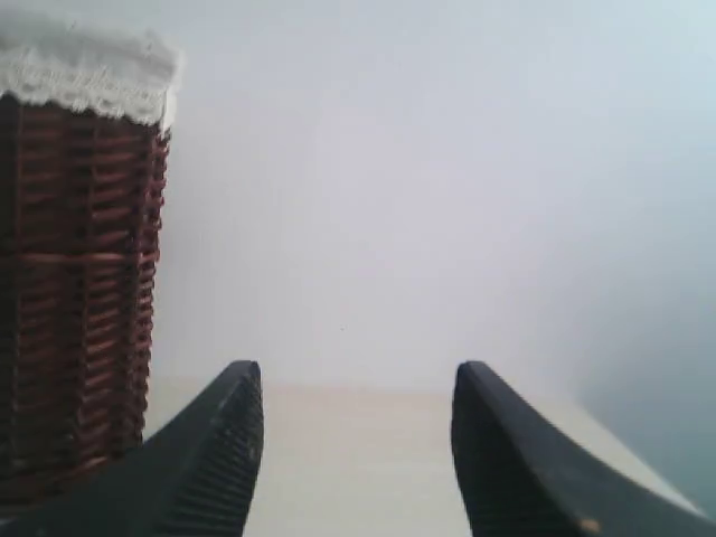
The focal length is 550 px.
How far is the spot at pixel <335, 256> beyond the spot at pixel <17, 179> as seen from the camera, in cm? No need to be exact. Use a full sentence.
The distance from the camera to the spot at pixel <335, 256> exceeds that to the spot at pixel <17, 179> by 28 cm.
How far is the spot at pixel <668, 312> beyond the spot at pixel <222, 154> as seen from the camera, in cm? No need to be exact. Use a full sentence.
The distance from the camera to the spot at pixel <668, 312> exceeds that to the spot at pixel <222, 154> by 10 cm.
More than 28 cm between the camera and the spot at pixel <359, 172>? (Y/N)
Y
